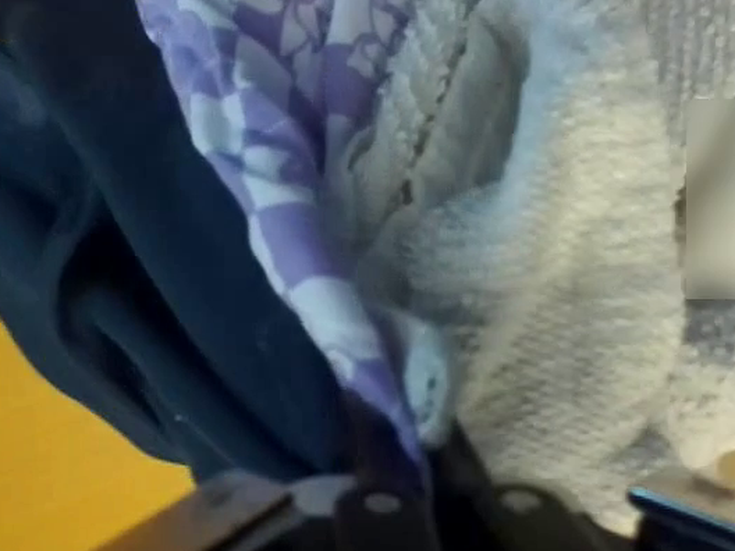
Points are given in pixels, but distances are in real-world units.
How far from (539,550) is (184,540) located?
0.133 ft

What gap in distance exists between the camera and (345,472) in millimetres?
146

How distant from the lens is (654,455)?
177mm

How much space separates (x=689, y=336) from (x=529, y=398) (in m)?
0.030

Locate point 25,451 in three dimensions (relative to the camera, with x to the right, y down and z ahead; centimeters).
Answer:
(-27.1, 13.9, 77.8)

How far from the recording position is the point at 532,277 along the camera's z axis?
16.6 cm

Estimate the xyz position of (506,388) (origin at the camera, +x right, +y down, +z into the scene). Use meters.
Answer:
(0.022, 0.018, 0.169)

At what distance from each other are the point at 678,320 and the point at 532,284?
0.025 meters

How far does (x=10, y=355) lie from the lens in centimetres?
72.3

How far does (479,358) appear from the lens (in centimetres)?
16.6

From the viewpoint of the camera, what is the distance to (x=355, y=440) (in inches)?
5.90

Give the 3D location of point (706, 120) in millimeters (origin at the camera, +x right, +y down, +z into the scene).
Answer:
(54, -25, 179)

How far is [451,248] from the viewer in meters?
0.168

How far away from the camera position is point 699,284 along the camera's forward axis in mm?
180

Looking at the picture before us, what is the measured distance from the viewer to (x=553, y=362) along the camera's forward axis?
0.169 meters
